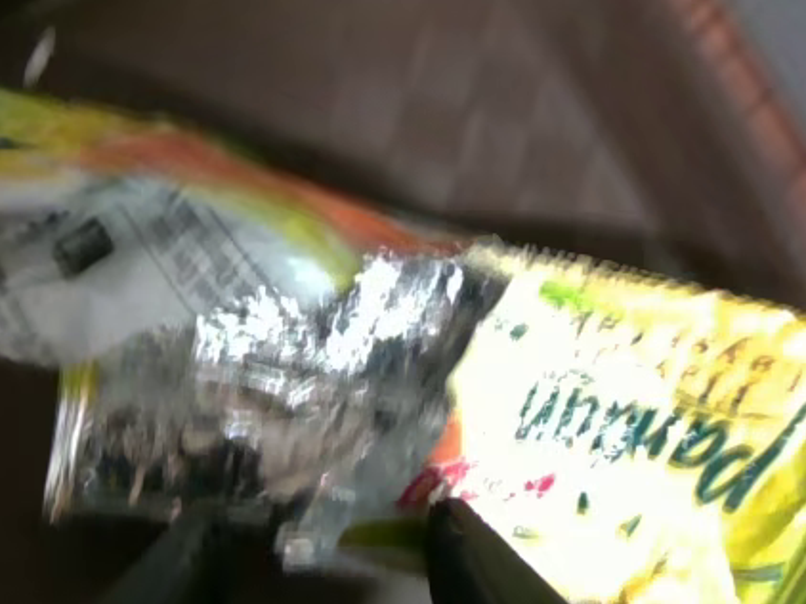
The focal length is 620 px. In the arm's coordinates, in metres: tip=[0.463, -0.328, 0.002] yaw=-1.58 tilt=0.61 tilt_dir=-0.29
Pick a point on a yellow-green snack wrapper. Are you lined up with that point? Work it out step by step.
Yellow-green snack wrapper: at (688, 442)
Where the gripper would land, going straight down: (323, 530)
Error right in the image: about 0.059 m
Error up in the image: about 0.014 m
Image right, in the arm's axes = (cos(yaw), sin(yaw)) = (cos(-1.58), sin(-1.58)) = (-0.009, -1.000)
Image up, in the arm's axes = (-sin(yaw), cos(yaw)) = (1.000, -0.009)
Move = error right * image right + error up * image up = 0.059 * (-0.009, -1.000) + 0.014 * (1.000, -0.009) = (0.013, -0.059) m
Goal = tip + move = (0.463, -0.328) + (0.013, -0.059) = (0.476, -0.387) m
Length of the move = sqrt(0.013^2 + (-0.059)^2) = 0.060 m
Lined up (within 0.02 m)? 0.060 >= 0.02, so no
